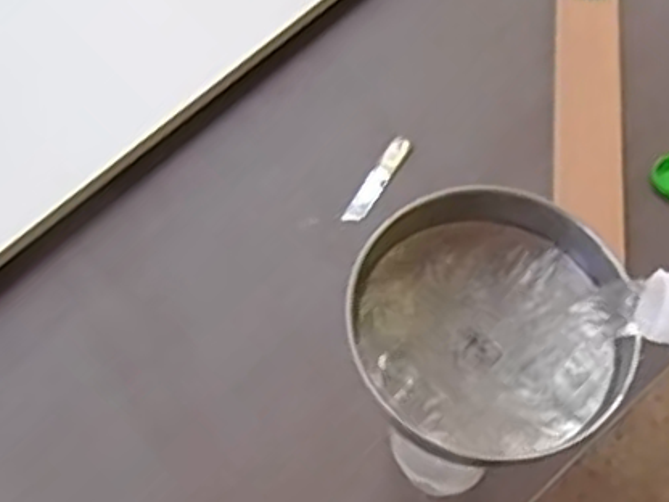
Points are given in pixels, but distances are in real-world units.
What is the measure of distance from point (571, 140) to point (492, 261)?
352 mm

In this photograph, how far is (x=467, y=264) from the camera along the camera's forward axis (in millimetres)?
567

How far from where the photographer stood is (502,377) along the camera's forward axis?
1.768 ft

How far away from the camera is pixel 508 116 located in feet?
2.942

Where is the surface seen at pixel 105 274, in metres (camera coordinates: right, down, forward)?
(-0.200, 0.020, 0.813)

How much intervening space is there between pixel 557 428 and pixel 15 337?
0.473 metres

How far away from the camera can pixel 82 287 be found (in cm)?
80.5

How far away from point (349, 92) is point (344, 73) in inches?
0.92

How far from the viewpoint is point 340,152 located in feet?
2.872

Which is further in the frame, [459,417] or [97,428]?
[97,428]

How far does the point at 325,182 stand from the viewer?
0.859 metres

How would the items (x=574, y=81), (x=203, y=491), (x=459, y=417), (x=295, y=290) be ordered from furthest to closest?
(x=574, y=81) → (x=295, y=290) → (x=203, y=491) → (x=459, y=417)

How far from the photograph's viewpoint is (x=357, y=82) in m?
0.912

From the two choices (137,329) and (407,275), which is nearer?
(407,275)

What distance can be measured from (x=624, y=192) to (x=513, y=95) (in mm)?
144

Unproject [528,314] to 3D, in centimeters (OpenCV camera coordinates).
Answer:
(11.5, 3.8, 55.9)

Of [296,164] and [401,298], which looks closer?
[401,298]

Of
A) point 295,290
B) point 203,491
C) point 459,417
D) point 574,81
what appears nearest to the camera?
point 459,417

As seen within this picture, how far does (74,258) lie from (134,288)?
6.4cm

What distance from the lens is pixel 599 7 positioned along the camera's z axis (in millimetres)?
935

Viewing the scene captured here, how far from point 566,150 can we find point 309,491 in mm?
393

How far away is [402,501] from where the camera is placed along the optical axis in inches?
28.85

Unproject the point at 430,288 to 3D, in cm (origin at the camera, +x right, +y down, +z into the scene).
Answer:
(5.6, 2.2, 55.7)
